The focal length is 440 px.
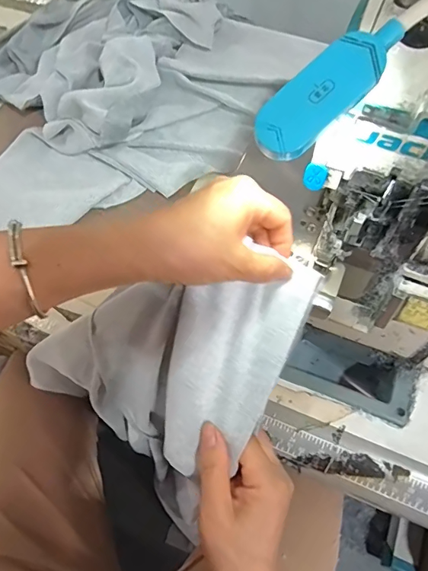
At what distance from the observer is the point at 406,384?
1.279 feet

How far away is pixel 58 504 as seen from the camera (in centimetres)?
50.4

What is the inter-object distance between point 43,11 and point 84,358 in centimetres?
48.3

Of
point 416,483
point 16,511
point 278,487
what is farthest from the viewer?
point 16,511

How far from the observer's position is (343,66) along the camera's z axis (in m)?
0.223

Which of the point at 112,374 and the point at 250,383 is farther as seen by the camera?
the point at 112,374

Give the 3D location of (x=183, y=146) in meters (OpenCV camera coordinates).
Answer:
(-0.036, -0.160, 0.508)

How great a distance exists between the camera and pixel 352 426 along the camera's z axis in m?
0.378

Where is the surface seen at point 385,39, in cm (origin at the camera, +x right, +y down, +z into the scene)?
(8.7, -12.4, 22.3)

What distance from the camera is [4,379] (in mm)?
563

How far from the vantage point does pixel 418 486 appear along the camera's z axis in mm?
359

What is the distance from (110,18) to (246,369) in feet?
1.751

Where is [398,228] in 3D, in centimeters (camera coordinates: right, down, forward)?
(12.5, -3.8, 29.7)

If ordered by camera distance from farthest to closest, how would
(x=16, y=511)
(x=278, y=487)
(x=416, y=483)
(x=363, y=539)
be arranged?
(x=363, y=539) → (x=16, y=511) → (x=416, y=483) → (x=278, y=487)

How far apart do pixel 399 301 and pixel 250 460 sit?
158 mm

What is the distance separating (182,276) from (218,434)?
0.418 feet

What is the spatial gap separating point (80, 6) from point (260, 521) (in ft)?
2.161

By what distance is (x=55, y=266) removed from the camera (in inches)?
10.08

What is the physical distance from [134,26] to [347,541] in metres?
1.095

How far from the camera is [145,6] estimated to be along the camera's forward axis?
60.5 centimetres

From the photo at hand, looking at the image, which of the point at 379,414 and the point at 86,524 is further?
the point at 86,524

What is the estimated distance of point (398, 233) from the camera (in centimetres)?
30.0

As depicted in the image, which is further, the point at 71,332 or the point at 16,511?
the point at 16,511
